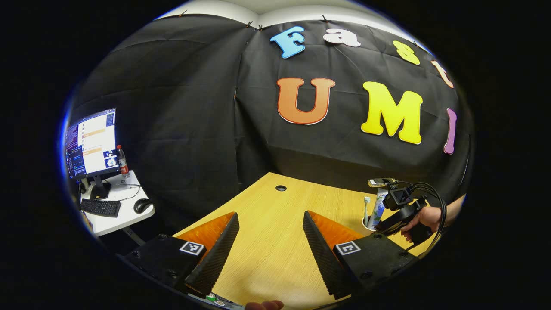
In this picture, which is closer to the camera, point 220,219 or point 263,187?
point 220,219

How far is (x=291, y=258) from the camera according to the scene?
25.8cm

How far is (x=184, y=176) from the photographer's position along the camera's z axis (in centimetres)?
56.7

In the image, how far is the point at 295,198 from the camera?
1.738 ft

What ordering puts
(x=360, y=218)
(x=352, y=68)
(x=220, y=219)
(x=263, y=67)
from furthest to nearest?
1. (x=263, y=67)
2. (x=352, y=68)
3. (x=360, y=218)
4. (x=220, y=219)

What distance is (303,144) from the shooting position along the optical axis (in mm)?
658

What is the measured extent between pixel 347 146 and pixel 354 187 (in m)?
0.241

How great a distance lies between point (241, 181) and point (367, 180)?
728mm

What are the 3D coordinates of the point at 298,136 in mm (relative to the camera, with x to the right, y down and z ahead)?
(118, -126, 657)

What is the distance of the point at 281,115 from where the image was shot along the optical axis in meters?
0.670

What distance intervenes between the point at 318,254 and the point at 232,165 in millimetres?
726

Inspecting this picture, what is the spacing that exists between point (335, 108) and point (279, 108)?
0.285 meters

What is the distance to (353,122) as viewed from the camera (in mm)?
540

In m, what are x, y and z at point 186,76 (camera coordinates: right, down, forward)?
(-0.420, -0.446, 0.436)

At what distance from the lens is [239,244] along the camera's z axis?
0.944 feet

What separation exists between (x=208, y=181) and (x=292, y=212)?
47.2cm

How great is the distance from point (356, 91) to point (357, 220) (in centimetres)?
62.6

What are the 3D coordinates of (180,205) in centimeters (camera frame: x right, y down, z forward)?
(-49.9, 27.6, 56.9)

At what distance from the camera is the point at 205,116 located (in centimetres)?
57.5

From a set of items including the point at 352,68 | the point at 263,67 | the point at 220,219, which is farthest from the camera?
the point at 263,67

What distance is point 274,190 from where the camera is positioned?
58.2cm

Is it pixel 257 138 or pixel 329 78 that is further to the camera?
pixel 257 138

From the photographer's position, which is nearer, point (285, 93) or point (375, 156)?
point (375, 156)
